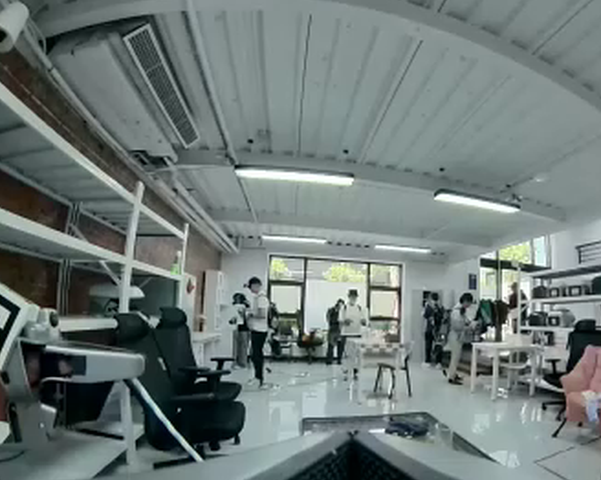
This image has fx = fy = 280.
Question: Point [442, 411] — depth? Round it. Write numbers in words.
Answer: two hundred sixty-one centimetres

Question: How far do you reckon point [268, 209] is from point [437, 259]? Round it. Write numbers in words.
Answer: three hundred forty-two centimetres

Question: Compare the depth of point [286, 235] and point [458, 407]; which is closer to the camera?
Answer: point [458, 407]

Question: In this image, which is closer: point [574, 176] or point [437, 259]?
Answer: point [574, 176]

